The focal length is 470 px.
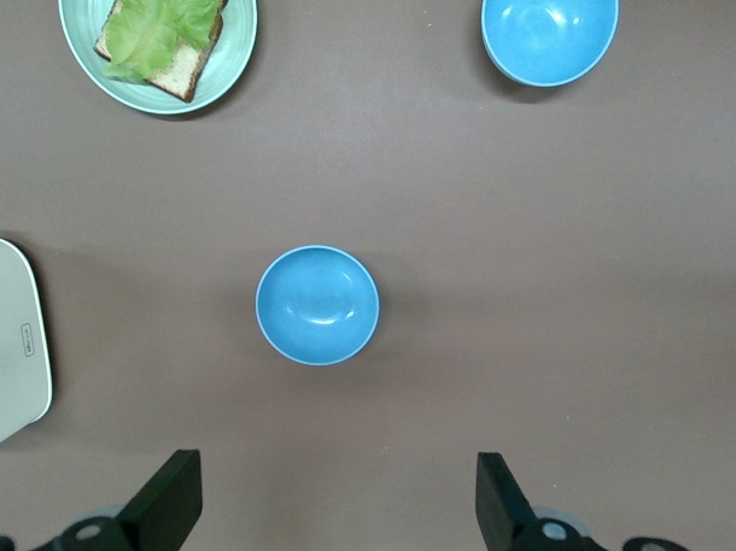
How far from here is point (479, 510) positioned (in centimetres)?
14.2

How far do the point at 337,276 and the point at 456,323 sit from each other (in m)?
0.15

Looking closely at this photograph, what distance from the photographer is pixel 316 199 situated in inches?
21.12

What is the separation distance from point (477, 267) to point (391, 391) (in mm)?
186

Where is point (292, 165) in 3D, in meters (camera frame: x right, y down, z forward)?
(-0.085, -0.123, 0.529)

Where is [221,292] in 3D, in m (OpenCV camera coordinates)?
(-0.174, 0.020, 0.556)

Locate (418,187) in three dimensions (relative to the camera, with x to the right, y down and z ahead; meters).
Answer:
(0.057, -0.100, 0.534)

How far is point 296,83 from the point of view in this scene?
513mm

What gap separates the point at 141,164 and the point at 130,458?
1.222 feet

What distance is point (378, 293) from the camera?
55.7cm

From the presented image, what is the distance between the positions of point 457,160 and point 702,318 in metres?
0.36

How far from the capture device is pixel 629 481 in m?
0.61

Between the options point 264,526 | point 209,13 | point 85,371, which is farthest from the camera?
point 264,526

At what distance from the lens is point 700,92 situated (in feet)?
1.70

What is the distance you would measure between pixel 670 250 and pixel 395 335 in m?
0.34

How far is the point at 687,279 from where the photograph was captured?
556 millimetres

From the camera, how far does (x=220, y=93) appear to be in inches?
19.45

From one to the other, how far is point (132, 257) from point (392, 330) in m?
0.32

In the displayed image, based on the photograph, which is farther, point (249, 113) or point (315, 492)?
point (315, 492)

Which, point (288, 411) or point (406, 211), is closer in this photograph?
point (406, 211)

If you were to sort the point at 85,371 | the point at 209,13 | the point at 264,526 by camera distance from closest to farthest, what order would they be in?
the point at 209,13
the point at 85,371
the point at 264,526

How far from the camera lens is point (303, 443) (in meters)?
0.59
